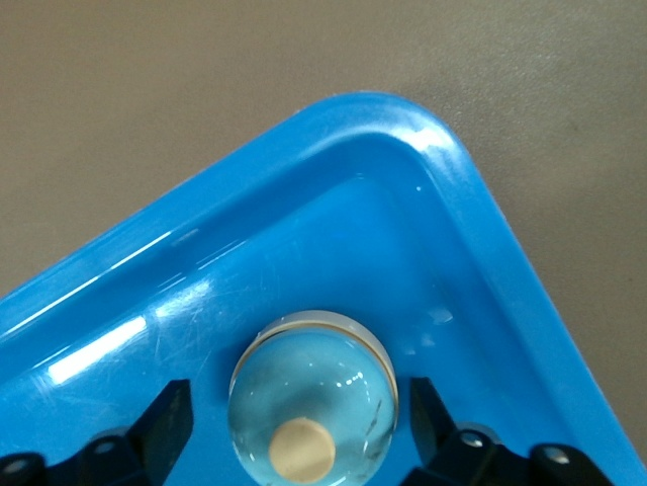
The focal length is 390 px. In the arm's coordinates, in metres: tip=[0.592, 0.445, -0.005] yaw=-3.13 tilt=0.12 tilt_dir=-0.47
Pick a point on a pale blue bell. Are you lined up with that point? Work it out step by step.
Pale blue bell: pixel (313, 395)
Going straight down, the gripper lands at: (299, 387)
Gap right in the image: about 0.011 m
Gap up in the image: about 0.015 m, after correcting for the viewing angle (in raw pixels, the point is below the landing spot)
Image right, in the arm's axes = (cos(yaw), sin(yaw)) = (cos(-3.13), sin(-3.13)) = (-1.000, -0.012)
Image up, in the arm's axes = (-sin(yaw), cos(yaw)) = (0.012, -1.000)
Move = gap right * image right + gap up * image up = 0.011 * (-1.000, -0.012) + 0.015 * (0.012, -1.000) = (-0.011, -0.015) m
Goal = tip + move = (0.592, 0.445) + (-0.011, -0.015) = (0.581, 0.430) m
Length of the move = sqrt((-0.011)^2 + (-0.015)^2) = 0.019 m
Lined up (within 0.02 m)? 0.019 < 0.02, so yes
